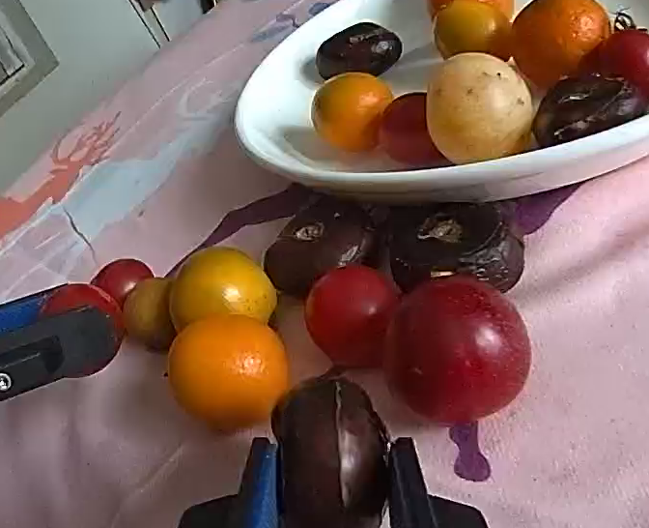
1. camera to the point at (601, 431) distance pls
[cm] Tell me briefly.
Close to 13.5 centimetres.
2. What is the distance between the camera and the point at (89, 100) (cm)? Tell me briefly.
Approximately 135.6 centimetres.
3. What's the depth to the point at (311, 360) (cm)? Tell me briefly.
About 19.1 centimetres from the camera.
